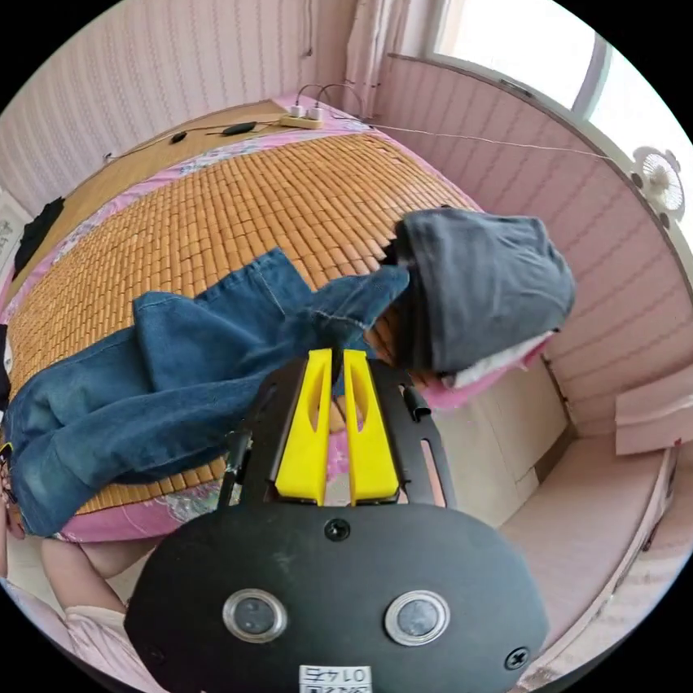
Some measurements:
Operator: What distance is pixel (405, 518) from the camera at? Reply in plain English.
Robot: About 0.045 m.
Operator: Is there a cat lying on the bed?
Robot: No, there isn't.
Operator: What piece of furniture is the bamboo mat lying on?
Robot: The bamboo mat is lying on the bed.
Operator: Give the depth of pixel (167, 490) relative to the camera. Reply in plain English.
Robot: Its depth is about 0.207 m.
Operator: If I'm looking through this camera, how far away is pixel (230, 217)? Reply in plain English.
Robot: 0.405 m from the camera.
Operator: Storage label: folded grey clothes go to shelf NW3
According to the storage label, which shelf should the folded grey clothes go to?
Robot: The folded grey clothes should go to shelf NW3.
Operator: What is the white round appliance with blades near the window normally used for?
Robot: Moving air to cool people
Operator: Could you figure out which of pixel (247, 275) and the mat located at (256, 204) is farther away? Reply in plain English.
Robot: The mat located at (256, 204) sits farther back.
